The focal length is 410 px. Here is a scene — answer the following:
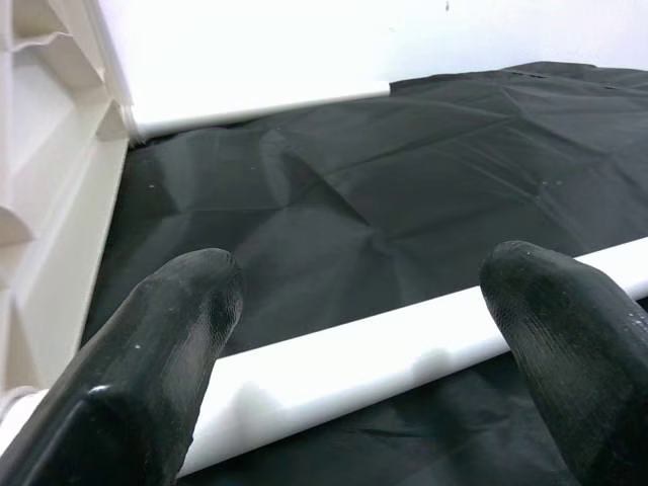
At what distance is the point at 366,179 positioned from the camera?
0.42 m

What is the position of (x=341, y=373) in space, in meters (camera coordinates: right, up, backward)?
(0.005, -0.049, -0.153)

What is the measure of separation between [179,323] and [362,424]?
12.7 centimetres

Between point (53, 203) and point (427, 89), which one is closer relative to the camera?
point (53, 203)

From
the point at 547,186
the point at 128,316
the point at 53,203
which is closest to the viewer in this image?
the point at 128,316

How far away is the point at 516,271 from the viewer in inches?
3.42

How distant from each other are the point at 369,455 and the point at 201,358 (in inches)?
4.53

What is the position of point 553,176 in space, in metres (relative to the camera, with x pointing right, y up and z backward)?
(0.220, 0.063, -0.399)

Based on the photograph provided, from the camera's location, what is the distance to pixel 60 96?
0.31 m

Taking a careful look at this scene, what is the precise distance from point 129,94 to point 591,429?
63.2cm

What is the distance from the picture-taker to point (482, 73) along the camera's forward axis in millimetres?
731

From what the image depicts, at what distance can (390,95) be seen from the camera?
2.238 feet

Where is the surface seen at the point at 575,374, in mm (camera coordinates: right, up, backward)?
(42, -22, -68)

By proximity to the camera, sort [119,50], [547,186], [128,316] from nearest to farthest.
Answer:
[128,316], [547,186], [119,50]

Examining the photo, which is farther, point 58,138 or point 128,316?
point 58,138

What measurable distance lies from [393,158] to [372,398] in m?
0.35

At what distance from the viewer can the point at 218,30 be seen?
1.839 feet

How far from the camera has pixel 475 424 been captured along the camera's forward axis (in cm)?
16.9

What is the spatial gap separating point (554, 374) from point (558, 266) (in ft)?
0.07

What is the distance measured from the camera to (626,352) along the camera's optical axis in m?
0.06

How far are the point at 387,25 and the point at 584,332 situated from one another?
675mm

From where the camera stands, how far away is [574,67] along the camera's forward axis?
30.77 inches
